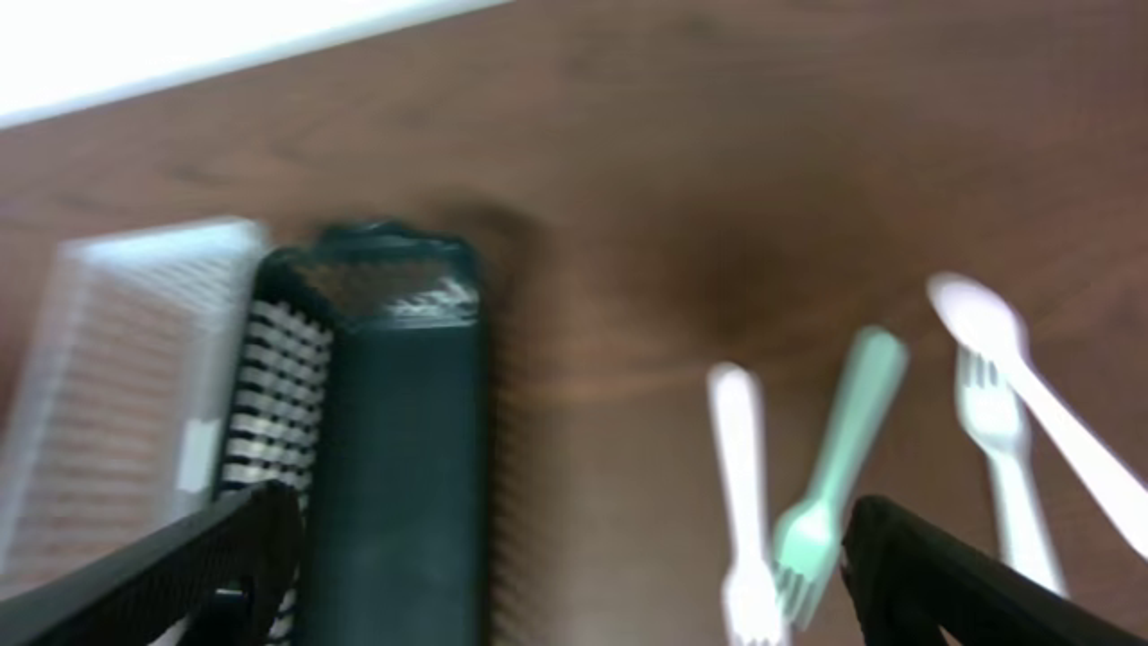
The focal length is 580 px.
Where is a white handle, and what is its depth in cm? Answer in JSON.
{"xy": [1026, 548], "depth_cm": 27.7}
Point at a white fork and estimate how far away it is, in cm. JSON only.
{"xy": [739, 386], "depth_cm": 32.8}
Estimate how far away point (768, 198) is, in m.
0.36
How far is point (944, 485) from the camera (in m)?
0.29
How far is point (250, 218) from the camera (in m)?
0.44
